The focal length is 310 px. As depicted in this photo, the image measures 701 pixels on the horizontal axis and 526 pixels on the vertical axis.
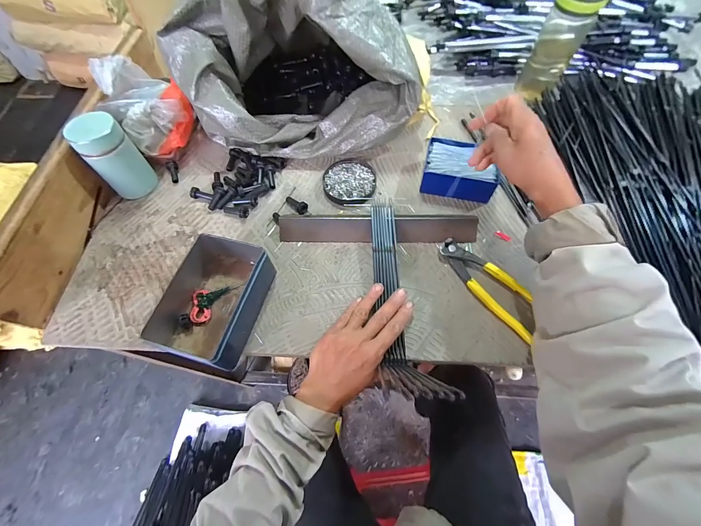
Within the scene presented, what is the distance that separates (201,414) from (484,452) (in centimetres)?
97.6

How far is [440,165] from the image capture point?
48.1 centimetres

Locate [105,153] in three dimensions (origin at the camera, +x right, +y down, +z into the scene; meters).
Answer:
(-0.344, -0.153, 0.438)

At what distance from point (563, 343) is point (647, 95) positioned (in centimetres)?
47.7

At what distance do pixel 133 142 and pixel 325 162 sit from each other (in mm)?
301

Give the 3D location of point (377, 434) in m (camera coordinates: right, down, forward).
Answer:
(0.093, 0.581, 1.062)

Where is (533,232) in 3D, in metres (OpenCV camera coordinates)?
(0.199, -0.033, 0.339)

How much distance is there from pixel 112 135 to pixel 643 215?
731 millimetres

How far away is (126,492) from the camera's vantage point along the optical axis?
1.071 metres

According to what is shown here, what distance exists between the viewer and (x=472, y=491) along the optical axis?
1.566 feet

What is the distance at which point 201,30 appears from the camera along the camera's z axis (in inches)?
18.02

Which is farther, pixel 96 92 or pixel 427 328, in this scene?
pixel 96 92

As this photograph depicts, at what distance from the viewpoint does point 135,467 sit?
1.085 m

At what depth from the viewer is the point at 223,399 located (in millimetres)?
1156

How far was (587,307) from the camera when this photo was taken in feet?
0.954

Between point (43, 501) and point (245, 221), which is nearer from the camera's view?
point (245, 221)

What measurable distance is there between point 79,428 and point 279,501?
4.424 feet

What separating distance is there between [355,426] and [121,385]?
0.945 m

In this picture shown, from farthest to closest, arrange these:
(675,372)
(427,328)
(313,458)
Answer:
(427,328) → (313,458) → (675,372)

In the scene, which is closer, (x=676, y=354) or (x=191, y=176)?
(x=676, y=354)

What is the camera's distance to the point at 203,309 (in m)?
0.408

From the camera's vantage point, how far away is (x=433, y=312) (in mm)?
408

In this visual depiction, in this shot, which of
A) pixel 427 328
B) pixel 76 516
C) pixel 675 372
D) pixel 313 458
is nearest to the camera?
pixel 675 372
